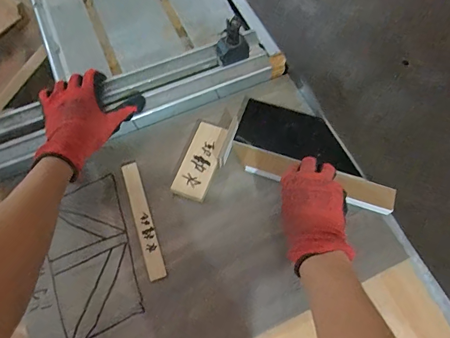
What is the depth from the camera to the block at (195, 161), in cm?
53.3
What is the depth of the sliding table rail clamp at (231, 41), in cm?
55.1
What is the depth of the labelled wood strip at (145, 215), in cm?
50.5
